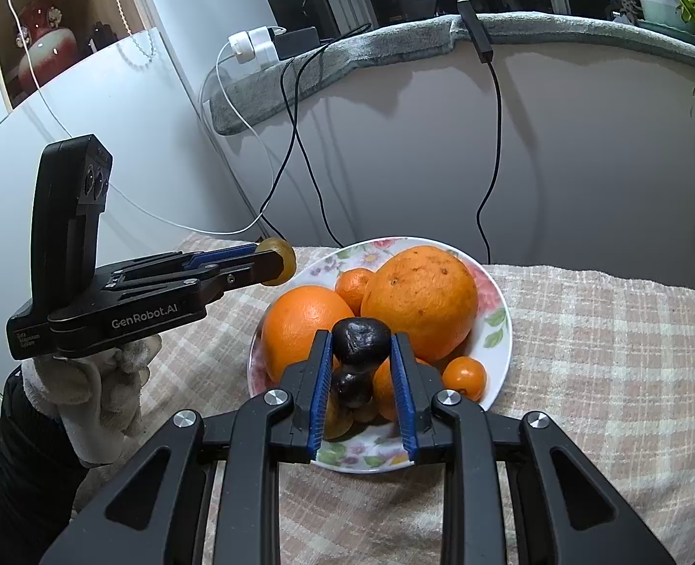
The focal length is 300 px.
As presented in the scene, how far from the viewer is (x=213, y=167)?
1.682 ft

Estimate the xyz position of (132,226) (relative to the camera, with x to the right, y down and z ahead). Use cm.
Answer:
(-35.8, -8.6, 39.7)

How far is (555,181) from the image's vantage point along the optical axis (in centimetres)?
27.3

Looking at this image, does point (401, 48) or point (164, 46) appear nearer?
point (401, 48)

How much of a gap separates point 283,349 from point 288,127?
361mm

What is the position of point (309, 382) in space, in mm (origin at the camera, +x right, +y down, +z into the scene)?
(-12, 31, 89)

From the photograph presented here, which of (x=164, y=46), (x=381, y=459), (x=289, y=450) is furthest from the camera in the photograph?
(x=164, y=46)

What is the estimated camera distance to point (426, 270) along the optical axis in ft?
0.53

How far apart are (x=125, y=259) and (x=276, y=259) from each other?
1.279 feet

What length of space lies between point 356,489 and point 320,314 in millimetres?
112

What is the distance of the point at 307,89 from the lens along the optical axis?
330 mm

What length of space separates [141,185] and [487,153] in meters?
0.52

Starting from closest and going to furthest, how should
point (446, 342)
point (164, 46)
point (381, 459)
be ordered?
point (381, 459)
point (446, 342)
point (164, 46)

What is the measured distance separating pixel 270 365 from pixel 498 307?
14.4cm

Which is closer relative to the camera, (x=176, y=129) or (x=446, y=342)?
(x=446, y=342)

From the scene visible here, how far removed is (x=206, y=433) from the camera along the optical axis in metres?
0.07

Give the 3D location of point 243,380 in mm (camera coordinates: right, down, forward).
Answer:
(-88, 84, 235)

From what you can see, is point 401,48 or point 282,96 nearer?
point 401,48

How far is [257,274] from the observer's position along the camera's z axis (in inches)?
6.90

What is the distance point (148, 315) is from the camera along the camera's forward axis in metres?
0.11

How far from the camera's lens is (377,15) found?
76.2cm

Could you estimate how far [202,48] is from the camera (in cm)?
39.3
